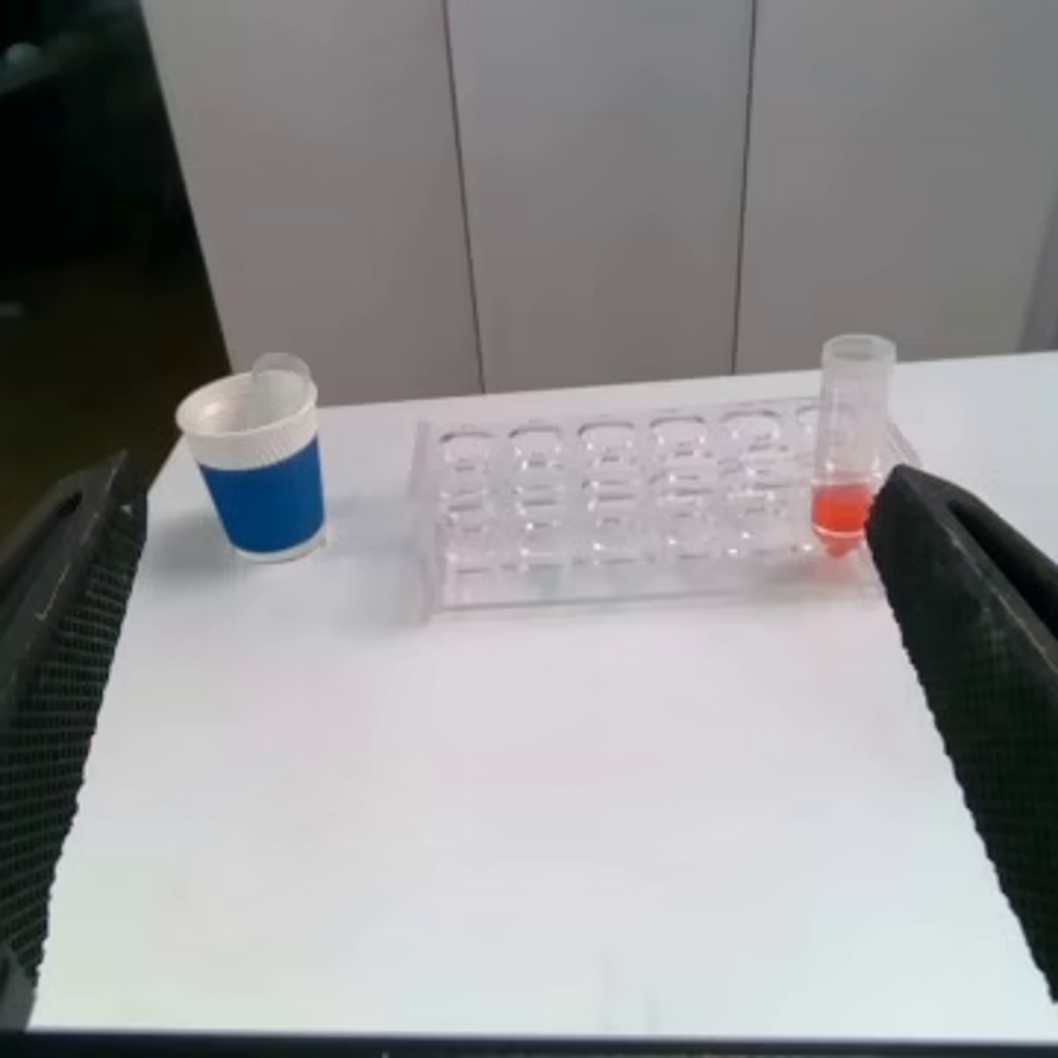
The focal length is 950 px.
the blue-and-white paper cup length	10.8 cm
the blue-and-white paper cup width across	6.5 cm
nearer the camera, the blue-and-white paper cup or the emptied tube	the emptied tube
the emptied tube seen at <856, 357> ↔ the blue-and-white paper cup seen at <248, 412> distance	31.6 cm
